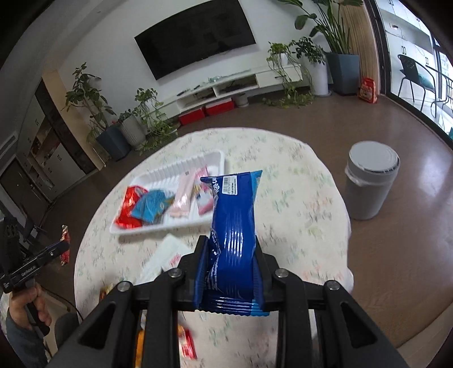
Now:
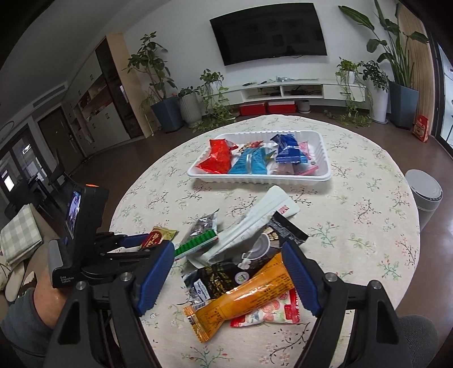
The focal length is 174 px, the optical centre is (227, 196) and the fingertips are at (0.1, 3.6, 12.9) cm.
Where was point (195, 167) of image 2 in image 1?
[115, 223]
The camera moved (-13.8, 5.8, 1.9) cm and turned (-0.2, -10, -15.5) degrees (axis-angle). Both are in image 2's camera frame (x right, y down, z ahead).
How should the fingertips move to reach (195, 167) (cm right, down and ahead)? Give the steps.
Same point in image 1: (115, 223)
Lens distortion: too large to triangulate
Depth ≈ 36.6 cm
Right of the camera = (x - centre x) · depth / focal length = (195 - 227) · 36.6 / 174 = -6.7 cm
Down from the camera = (y - centre y) · depth / focal length = (167 - 196) · 36.6 / 174 = -6.1 cm
Offset = (right, down, depth) - fingertips = (-6.7, -6.1, 36.6) - (0.1, 3.6, 12.9) = (-6.8, -9.7, 23.7) cm
Between the fingers? no
